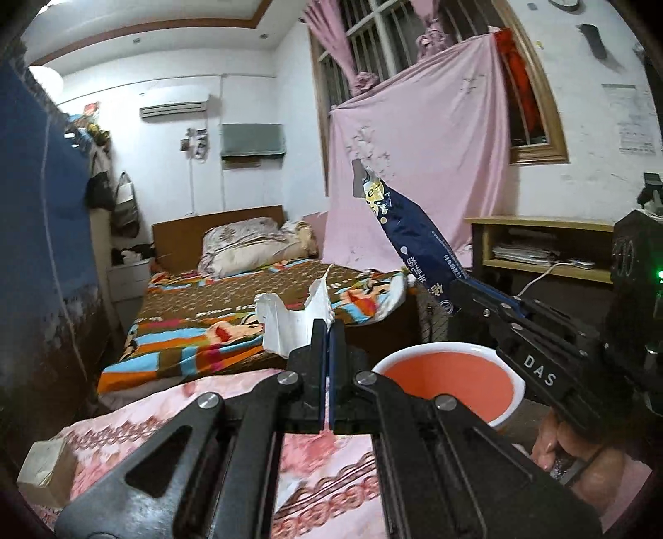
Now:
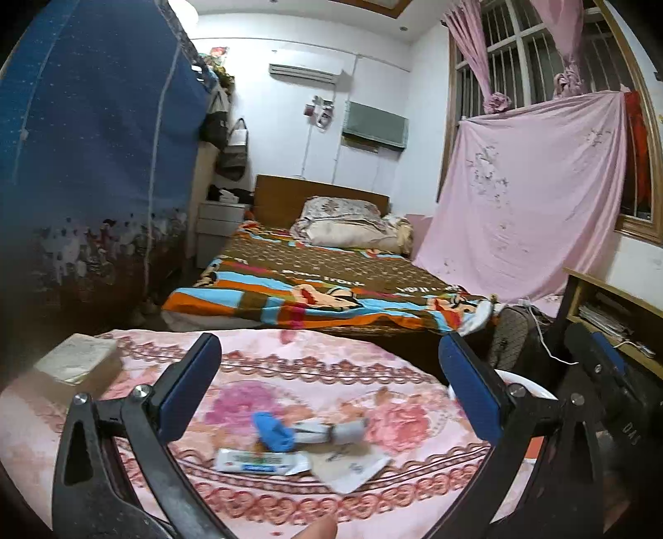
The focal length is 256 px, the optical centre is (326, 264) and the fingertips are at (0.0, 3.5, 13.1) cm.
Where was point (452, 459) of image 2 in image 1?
[364, 467]
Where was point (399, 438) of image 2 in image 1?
[309, 457]
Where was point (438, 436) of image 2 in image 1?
[346, 447]
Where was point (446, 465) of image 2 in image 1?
[357, 475]
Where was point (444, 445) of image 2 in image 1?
[353, 454]
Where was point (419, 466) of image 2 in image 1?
[332, 481]
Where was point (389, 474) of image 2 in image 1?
[304, 496]
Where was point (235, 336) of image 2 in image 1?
[149, 402]
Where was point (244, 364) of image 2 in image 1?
[159, 427]
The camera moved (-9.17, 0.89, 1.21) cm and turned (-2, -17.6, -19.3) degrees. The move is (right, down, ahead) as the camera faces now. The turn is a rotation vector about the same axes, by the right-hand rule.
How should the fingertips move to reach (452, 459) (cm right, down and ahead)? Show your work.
In image 1: (364, 467)
Lens distortion: too large to triangulate
Depth by eye ≈ 16.3 cm
Right of the camera ≈ 11.7 cm
Down from the camera ≈ 18.1 cm
Offset = (right, down, depth) - fingertips = (11.7, 18.1, 16.3) - (0.0, 3.5, 13.1) = (11.7, 14.6, 3.2) cm
Is that point where the fingertips would close? no
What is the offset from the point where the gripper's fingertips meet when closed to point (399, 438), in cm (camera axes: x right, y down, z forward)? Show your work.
In image 1: (309, 457)
Lens distortion: too large to triangulate
Depth by eye ≈ 20.8 cm
Right of the camera ≈ 7.4 cm
Down from the camera ≈ 17.7 cm
Offset = (right, down, depth) - fingertips = (7.4, 17.7, 20.8) - (0.0, 3.5, 13.1) = (7.4, 14.2, 7.7) cm
Is that point where the fingertips would close? no
